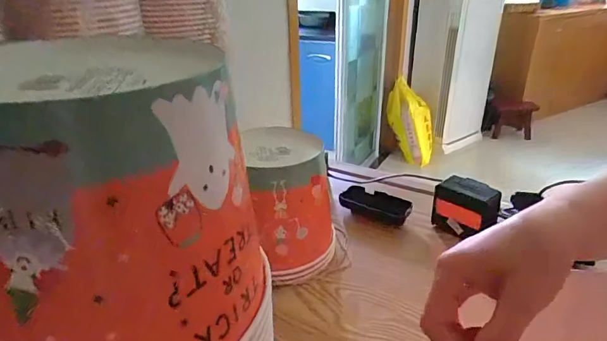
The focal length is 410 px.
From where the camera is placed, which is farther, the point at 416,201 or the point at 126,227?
the point at 416,201

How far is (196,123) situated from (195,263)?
0.193 feet

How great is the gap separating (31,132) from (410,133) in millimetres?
2515

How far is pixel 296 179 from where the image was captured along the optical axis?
0.455 metres

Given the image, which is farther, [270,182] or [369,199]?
[369,199]

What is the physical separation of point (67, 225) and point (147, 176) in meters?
0.030

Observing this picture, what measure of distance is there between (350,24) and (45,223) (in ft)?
7.211

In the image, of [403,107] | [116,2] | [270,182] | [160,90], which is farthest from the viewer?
[403,107]

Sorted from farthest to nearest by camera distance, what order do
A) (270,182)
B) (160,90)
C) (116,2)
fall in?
(116,2), (270,182), (160,90)

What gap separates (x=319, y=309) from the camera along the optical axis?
45.7cm

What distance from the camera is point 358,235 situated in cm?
57.8

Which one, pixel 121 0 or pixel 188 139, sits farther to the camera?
pixel 121 0

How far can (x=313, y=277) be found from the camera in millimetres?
499

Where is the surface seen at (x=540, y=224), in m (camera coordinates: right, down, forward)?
(0.158, 0.036, 0.269)

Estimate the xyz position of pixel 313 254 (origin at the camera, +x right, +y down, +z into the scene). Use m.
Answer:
(0.012, 0.103, 0.496)

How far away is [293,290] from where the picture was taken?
48.0 cm

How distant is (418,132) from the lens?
8.243 feet

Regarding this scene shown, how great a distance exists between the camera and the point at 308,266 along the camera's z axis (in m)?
0.497

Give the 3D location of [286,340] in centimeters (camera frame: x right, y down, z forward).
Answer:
(-1.8, 17.4, 41.4)

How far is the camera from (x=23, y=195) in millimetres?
131

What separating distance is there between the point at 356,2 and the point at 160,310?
82.03 inches

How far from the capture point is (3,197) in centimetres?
12.9
